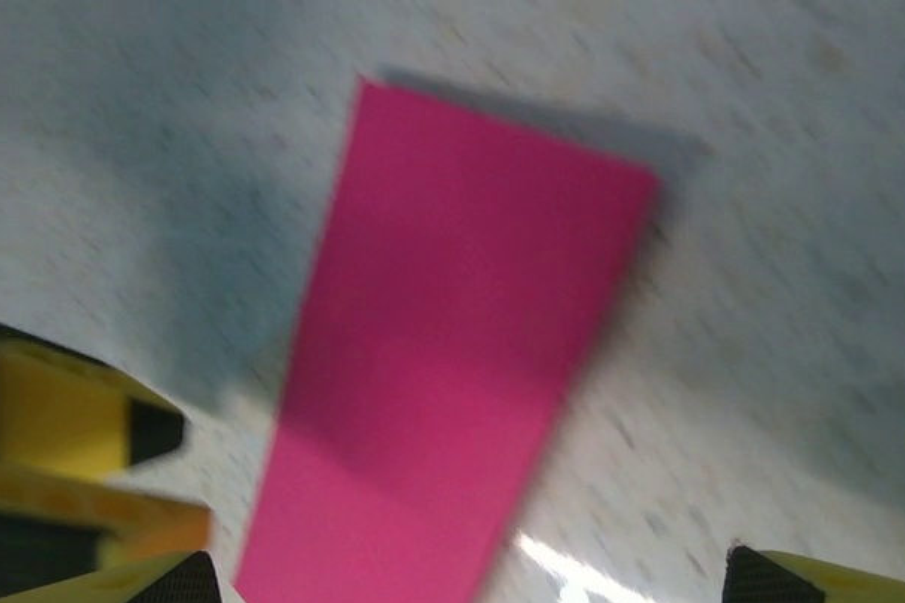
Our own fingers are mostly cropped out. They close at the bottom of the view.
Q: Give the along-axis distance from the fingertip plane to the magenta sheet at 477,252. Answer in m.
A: 0.085 m.
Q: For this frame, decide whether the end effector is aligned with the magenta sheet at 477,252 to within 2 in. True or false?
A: True.
